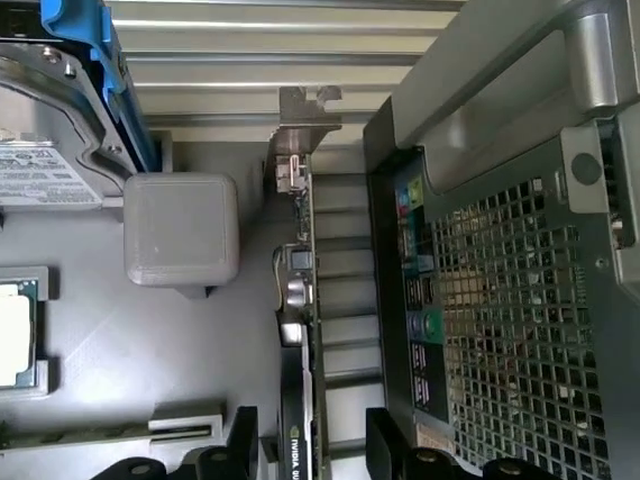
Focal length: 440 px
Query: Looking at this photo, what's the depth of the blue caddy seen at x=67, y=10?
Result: Roughly 10 centimetres from the viewpoint.
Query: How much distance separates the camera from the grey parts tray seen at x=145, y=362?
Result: Its depth is about 24 centimetres.
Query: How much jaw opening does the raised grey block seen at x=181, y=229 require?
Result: 3 centimetres
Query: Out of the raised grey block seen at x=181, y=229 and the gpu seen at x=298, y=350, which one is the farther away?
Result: The farther one is the gpu.
